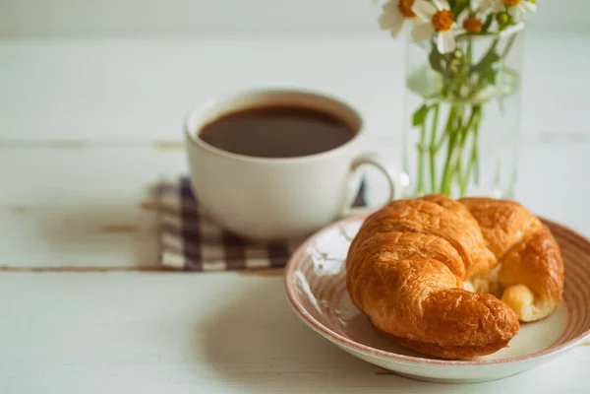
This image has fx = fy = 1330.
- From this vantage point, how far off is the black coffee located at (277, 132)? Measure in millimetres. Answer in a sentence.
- The range from the camera to the black coffee located at (277, 132) is 783 mm.
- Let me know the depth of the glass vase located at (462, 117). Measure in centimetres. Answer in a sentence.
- In camera coordinates, the glass vase located at (462, 117) has a depth of 75.5 cm.
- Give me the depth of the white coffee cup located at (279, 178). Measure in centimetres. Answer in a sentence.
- From where the picture was taken, the white coffee cup located at (279, 178) is about 73.6 cm away.
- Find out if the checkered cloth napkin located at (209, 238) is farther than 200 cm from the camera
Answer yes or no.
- No.
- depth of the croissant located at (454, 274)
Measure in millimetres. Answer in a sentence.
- The z-distance from the camera to the croissant located at (454, 274) is 654 mm.
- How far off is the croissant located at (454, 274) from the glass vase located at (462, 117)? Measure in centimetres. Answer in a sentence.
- The croissant located at (454, 274) lies at a distance from the glass vase located at (462, 117) of about 13.1 cm.
